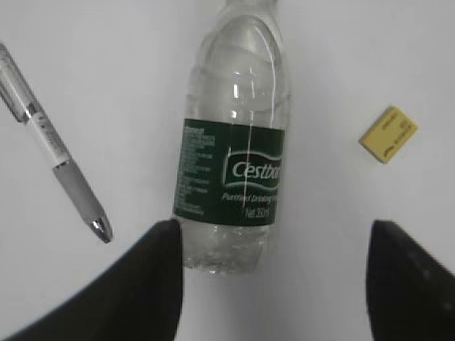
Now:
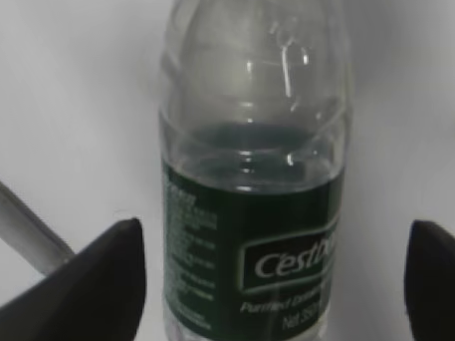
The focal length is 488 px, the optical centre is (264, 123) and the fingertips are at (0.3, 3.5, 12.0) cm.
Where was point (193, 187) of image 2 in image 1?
[203, 124]
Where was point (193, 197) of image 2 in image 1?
[203, 129]
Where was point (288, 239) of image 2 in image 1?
[251, 154]
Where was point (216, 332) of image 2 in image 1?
[207, 216]
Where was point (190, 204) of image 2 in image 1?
[200, 134]
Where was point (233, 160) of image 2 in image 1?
[227, 107]
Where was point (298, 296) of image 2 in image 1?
[255, 196]
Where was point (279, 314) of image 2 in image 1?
[244, 205]
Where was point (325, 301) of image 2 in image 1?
[271, 217]
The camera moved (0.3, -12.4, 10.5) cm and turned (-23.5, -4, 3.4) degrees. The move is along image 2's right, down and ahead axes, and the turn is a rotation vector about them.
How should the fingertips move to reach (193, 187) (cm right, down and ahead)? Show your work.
Match in image 1: (203, 124)
Lens distortion: small
Corrected for the turn = (203, 124) rotated by (23.5, 4, -3.4) degrees = (228, -84)
Disparity in y = -84 − 187 = -271 px
Pixels from centre = -84 − 123 = -207 px
Depth = (focal length × move down − pixels from centre × move ahead) / disparity = (488 × (-12.4) − (-207) × 10.5) / (-271) = (-6051.2 − (-2173.5)) / (-271) = -3877.7 / (-271) = 14.3 cm
Right of the camera = (x − centre x) × depth / focal length = (193 − 264) × 14.3 / 488 = -2.1 cm
Down from the camera = (y − centre y) × depth / focal length = (187 − 123) × 14.3 / 488 = 1.9 cm
Offset = (right, down, depth) − fingertips = (-2.1, 1.9, 14.3) − (0.3, 3.5, 12.0) = (-2.4, -1.6, 2.3) cm
Is that point where the fingertips would close? no
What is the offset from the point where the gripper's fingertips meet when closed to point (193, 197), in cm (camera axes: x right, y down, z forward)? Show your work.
Match in image 1: (203, 129)
Lens distortion: small
Corrected for the turn = (203, 129) rotated by (23.5, 4, -3.4) degrees = (228, -78)
Disparity in y = -78 − 197 = -275 px
Pixels from centre = -78 − 123 = -201 px
Depth = (focal length × move down − pixels from centre × move ahead) / disparity = (488 × (-12.4) − (-201) × 10.5) / (-275) = (-6051.2 − (-2110.5)) / (-275) = -3940.7 / (-275) = 14.3 cm
Right of the camera = (x − centre x) × depth / focal length = (193 − 264) × 14.3 / 488 = -2.1 cm
Down from the camera = (y − centre y) × depth / focal length = (197 − 123) × 14.3 / 488 = 2.2 cm
Offset = (right, down, depth) − fingertips = (-2.1, 2.2, 14.3) − (0.3, 3.5, 12.0) = (-2.4, -1.3, 2.3) cm
Is that point where the fingertips would close? no
